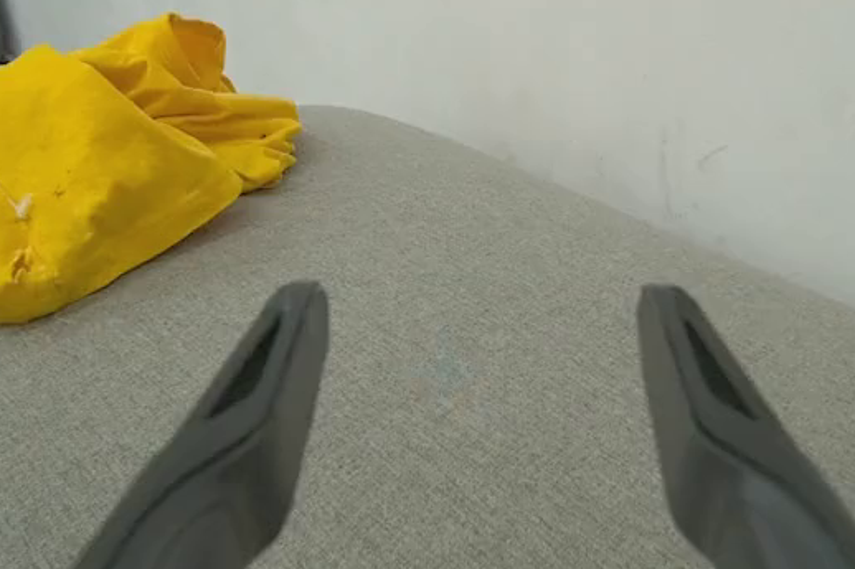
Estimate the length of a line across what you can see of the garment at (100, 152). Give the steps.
Actual span ≈ 12.4 cm
Edge pixels: (46, 45), (153, 258)
Apparent span = √((153 − 46)² + (258 − 45)²) = 238 px
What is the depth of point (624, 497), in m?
0.27
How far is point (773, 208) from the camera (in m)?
0.56
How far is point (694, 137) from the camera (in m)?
0.58
